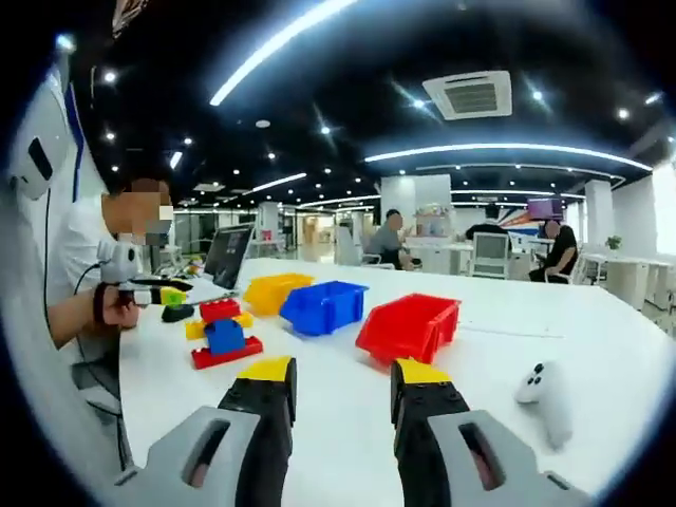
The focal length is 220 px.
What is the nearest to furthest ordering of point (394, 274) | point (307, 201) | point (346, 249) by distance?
1. point (394, 274)
2. point (346, 249)
3. point (307, 201)

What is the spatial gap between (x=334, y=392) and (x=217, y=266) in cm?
74.4

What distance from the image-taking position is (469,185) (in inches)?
186.24

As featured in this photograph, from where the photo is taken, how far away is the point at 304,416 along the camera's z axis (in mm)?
203

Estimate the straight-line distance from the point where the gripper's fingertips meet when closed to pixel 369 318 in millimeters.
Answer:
227

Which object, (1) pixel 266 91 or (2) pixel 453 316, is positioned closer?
(2) pixel 453 316

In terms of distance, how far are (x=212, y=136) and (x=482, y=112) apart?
12.987 ft

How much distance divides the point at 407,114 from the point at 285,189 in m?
3.40

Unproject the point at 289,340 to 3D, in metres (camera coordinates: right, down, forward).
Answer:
(-0.101, 0.163, 0.398)

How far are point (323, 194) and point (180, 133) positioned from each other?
3.48 meters

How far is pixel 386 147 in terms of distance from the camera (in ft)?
12.01

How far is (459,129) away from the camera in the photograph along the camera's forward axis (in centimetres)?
264.9

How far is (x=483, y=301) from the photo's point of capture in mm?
572

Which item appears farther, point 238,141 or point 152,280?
point 238,141

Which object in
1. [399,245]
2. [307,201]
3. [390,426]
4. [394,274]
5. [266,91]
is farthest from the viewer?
[307,201]

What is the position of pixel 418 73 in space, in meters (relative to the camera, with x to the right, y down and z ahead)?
(0.790, -1.894, 1.635)

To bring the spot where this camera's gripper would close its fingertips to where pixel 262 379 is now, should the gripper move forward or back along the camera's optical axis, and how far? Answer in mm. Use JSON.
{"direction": "back", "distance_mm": 46}

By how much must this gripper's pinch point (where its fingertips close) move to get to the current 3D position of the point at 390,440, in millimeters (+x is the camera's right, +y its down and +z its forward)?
(37, 132, 36)

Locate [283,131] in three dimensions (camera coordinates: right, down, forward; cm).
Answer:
(-94.7, -199.5, 309.5)

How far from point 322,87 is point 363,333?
8.868 feet

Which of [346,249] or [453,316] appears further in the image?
[346,249]

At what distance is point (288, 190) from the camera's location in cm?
505.7

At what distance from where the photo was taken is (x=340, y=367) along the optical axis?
12.36 inches

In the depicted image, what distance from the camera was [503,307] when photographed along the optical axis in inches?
19.66

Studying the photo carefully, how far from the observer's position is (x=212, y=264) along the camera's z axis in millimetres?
832

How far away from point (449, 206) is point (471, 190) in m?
1.82

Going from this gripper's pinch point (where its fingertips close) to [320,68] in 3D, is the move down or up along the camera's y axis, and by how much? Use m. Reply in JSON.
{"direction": "up", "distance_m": 2.000}
